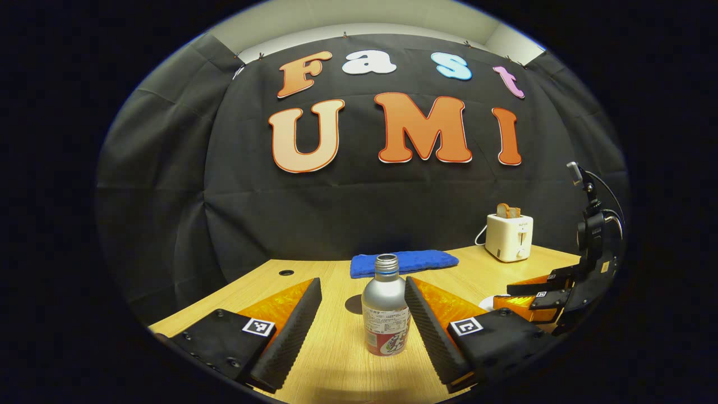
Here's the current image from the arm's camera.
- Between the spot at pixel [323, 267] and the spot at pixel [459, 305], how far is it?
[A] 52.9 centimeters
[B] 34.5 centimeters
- [A] 52.9 centimeters
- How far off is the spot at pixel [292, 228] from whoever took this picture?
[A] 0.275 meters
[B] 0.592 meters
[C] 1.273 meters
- [B] 0.592 meters
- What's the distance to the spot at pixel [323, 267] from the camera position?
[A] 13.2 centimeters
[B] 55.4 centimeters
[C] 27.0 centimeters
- [B] 55.4 centimeters
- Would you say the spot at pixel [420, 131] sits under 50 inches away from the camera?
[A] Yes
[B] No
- [A] Yes
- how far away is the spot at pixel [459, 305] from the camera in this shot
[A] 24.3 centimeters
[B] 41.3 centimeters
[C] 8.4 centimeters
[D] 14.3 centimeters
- [C] 8.4 centimeters
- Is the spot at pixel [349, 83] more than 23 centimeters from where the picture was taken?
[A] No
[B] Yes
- [B] Yes
